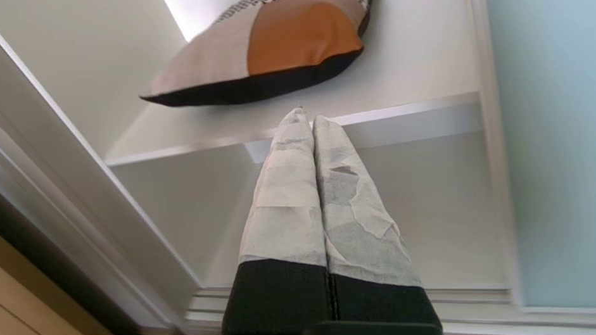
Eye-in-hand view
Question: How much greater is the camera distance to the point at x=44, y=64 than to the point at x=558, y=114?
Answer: 0.231 m

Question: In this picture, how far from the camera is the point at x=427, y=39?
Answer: 0.641 m

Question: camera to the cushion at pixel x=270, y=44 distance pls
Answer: 0.621 m

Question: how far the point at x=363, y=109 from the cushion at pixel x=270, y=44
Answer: 0.178 m

